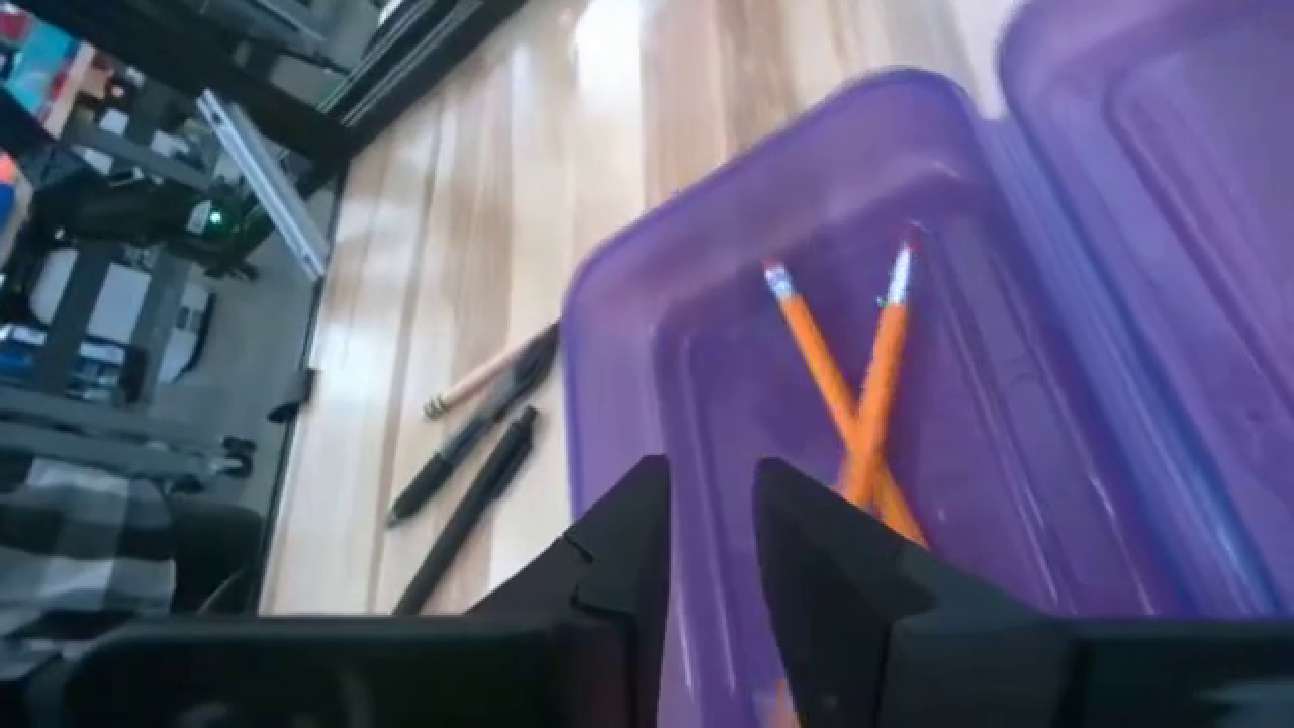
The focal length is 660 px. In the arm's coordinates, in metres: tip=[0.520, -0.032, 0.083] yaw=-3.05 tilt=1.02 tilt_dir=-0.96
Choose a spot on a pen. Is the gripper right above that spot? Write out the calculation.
Pen: pixel (506, 462)
Spot straight below the gripper: (897, 558)
Error right in the image ≈ -0.158 m
Error up in the image ≈ 0.060 m
Image right, in the arm's axes = (cos(yaw), sin(yaw)) = (cos(-3.05), sin(-3.05)) = (-0.996, -0.091)
Image up, in the arm's axes = (-sin(yaw), cos(yaw)) = (0.091, -0.996)
Move = error right · image right + error up · image up = -0.158 · (-0.996, -0.091) + 0.060 · (0.091, -0.996) = (0.163, -0.045) m
Goal = tip + move = (0.520, -0.032) + (0.163, -0.045) = (0.683, -0.077) m
Length of the move = √(0.163² + (-0.045)²) = 0.169 m
Lined up (within 0.02 m)? 0.169 ≥ 0.02, so no
